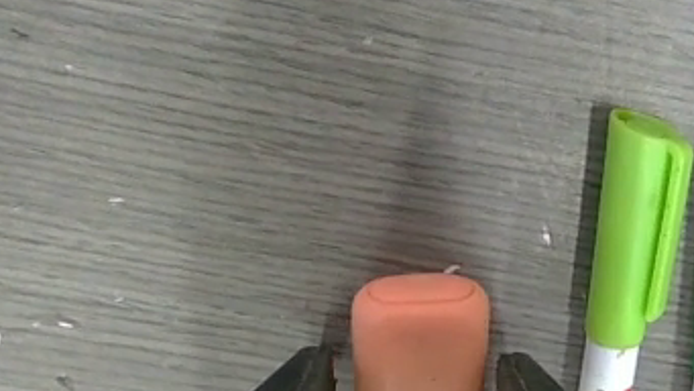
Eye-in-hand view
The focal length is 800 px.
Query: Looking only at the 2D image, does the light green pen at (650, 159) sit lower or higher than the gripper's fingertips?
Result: Higher.
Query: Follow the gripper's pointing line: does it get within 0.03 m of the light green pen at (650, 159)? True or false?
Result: False.
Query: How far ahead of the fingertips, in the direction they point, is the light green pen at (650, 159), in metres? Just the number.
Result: 0.017
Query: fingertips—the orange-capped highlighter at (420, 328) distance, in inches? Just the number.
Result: 0.7
